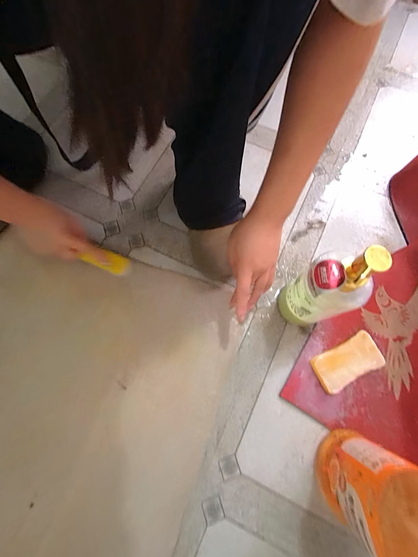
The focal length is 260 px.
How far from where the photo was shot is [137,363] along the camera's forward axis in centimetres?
40.7

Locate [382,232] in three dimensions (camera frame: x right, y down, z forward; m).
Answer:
(0.325, -0.085, 0.486)

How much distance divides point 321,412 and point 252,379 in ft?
0.369

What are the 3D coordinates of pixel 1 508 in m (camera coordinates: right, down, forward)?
(-0.285, 0.315, 0.356)

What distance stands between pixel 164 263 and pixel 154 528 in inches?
14.96

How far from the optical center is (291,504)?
1.175 feet

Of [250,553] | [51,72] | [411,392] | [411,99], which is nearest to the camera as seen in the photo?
[250,553]

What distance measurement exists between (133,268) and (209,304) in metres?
0.146

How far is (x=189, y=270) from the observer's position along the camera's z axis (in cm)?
45.5

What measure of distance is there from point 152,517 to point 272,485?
16.9cm

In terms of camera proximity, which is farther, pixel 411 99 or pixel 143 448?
pixel 411 99

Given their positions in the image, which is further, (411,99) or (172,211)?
(411,99)

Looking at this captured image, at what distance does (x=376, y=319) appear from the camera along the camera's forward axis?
432 millimetres

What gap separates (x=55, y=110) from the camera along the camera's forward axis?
0.514m

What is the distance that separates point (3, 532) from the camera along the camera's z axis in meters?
0.346

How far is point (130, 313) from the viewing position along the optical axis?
0.428 meters

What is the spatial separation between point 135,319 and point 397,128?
0.685 metres

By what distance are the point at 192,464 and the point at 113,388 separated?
0.160 meters

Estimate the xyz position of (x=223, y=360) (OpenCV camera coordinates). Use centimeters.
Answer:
(2.2, 13.1, 41.3)

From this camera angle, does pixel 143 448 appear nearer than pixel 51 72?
Yes

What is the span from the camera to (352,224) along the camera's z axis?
489 mm

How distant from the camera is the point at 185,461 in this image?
1.221ft

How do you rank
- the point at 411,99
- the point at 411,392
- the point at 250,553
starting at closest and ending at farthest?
the point at 250,553
the point at 411,392
the point at 411,99
